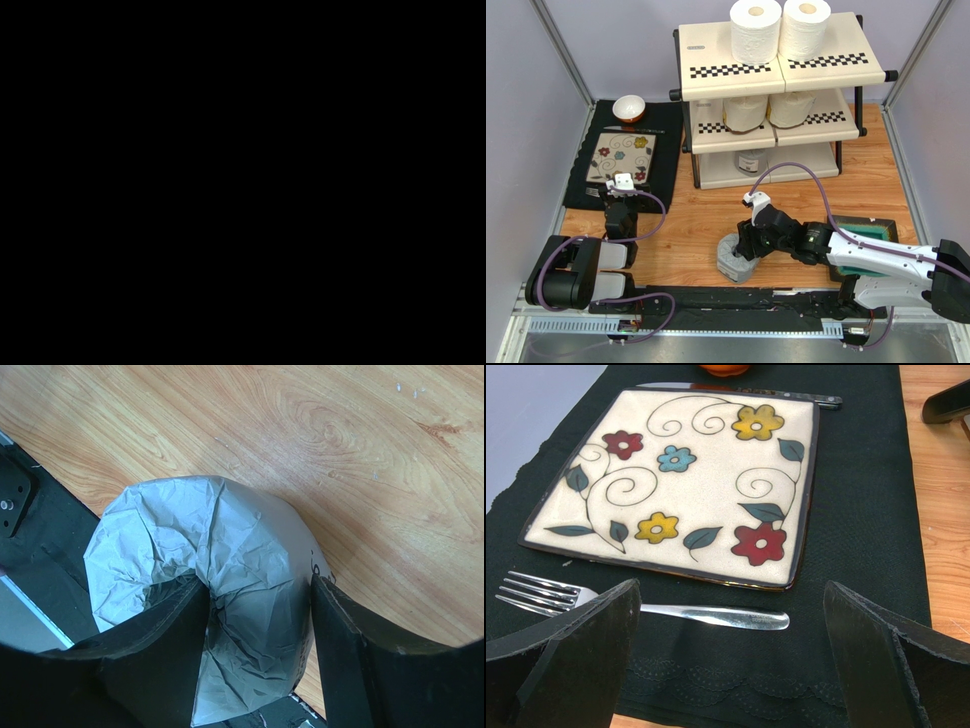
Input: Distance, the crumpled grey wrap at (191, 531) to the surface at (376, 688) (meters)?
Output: 0.089
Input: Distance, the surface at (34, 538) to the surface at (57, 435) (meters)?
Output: 0.100
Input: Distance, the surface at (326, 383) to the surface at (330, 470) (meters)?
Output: 0.056
